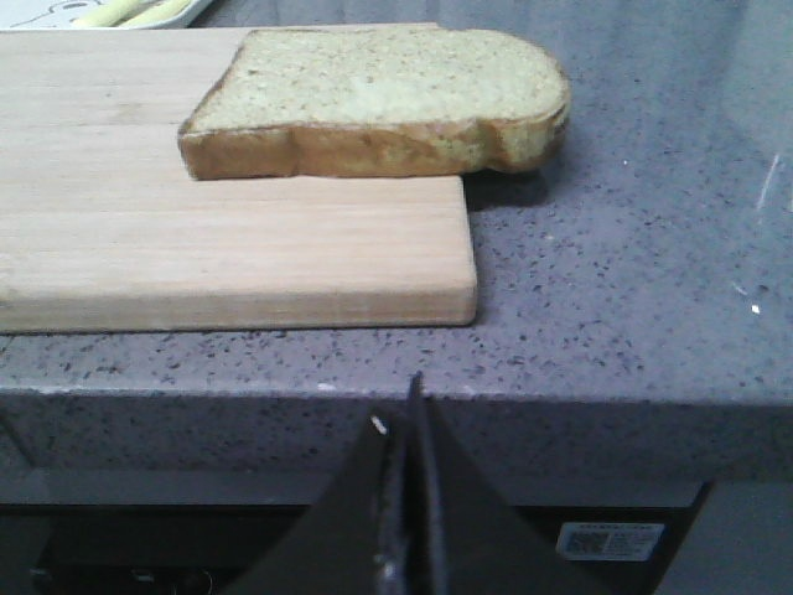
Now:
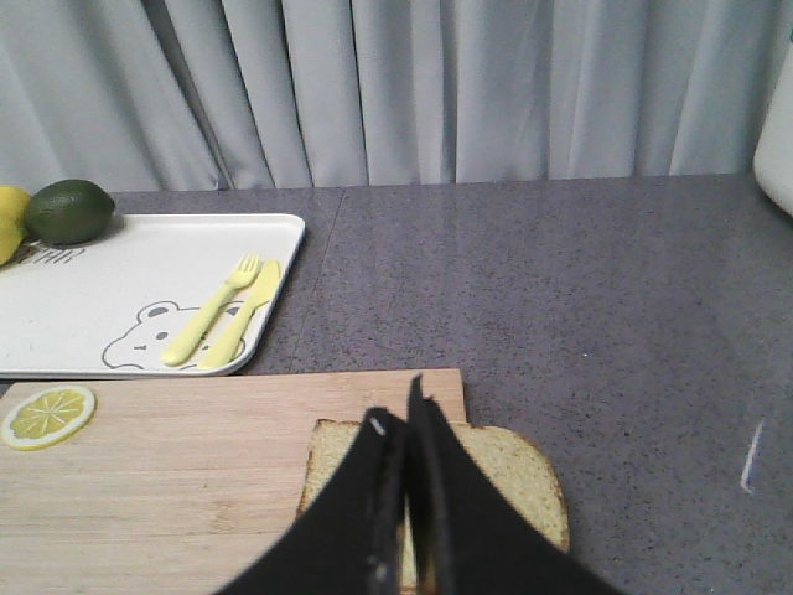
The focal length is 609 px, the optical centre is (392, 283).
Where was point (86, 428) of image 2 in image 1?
out of view
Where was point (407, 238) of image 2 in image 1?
out of view
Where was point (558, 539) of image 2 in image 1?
[556, 95]
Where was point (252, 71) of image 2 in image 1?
out of view
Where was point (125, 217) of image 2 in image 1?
out of view
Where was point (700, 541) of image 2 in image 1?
[729, 145]
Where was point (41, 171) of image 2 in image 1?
out of view
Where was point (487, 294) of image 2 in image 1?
out of view
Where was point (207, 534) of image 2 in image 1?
[104, 125]
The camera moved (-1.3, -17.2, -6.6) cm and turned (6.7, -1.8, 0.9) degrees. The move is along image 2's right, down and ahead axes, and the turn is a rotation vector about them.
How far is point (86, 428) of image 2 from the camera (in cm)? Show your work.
Same point in image 1: out of view, so can't triangulate
Estimated depth ≈ 41.2 cm
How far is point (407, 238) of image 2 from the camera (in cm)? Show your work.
Same point in image 1: out of view, so can't triangulate
Estimated depth ≈ 65.0 cm
